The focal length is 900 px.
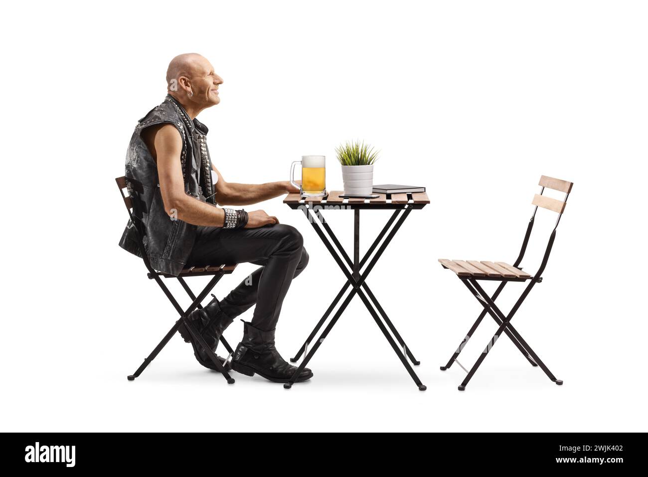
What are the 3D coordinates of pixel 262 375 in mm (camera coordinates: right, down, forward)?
(-356, 792, 5184)

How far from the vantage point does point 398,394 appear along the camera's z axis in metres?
4.93

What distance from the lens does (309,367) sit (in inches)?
215

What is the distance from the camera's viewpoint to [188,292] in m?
5.36

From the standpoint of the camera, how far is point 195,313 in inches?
215

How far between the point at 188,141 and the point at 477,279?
1.78m

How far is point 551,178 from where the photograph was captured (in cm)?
526

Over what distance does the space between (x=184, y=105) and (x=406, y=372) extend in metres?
2.04

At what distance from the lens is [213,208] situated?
489 cm

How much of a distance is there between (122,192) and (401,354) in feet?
5.98

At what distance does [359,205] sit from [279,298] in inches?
29.7

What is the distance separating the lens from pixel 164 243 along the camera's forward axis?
5008 millimetres

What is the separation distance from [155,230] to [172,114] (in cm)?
66

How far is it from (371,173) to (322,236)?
1.55ft

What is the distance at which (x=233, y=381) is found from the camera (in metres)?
5.17

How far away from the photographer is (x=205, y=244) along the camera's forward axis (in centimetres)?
506

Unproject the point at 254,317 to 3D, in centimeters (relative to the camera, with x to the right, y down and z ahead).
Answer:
(-40, 46, 517)

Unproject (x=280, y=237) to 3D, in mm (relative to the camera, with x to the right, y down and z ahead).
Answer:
(-241, -7, 5012)
